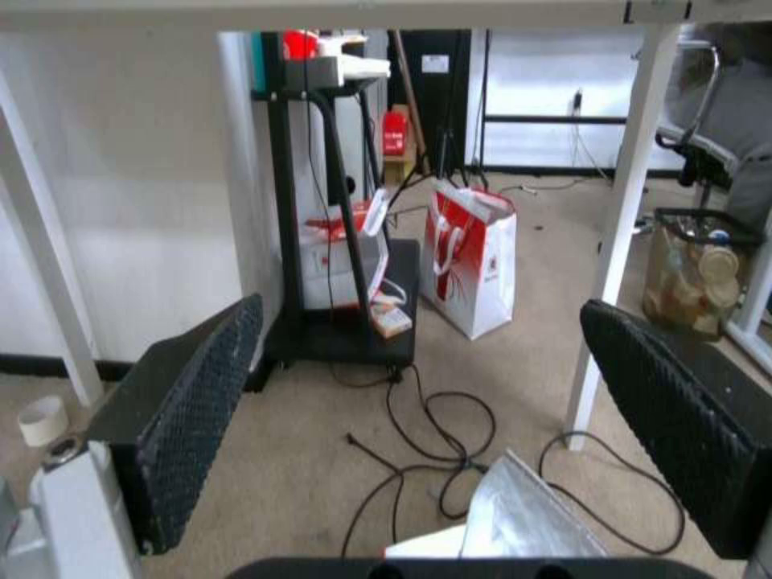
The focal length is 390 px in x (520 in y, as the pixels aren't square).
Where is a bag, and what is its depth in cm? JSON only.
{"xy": [467, 256], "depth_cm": 115.2}
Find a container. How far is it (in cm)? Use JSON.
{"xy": [704, 250], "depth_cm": 113.2}
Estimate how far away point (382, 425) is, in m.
0.944
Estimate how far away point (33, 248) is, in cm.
84.4
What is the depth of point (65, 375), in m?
1.077
